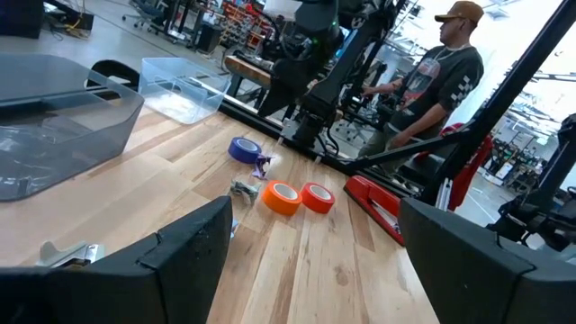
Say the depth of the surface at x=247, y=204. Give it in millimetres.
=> 441 mm
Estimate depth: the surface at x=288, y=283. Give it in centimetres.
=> 33.7 cm
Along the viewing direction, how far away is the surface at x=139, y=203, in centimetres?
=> 34.2 cm
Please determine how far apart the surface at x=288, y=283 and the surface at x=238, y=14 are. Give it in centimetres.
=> 459.4 cm
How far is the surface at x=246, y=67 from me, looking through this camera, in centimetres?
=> 159.4 cm
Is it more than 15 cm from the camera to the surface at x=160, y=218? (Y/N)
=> Y
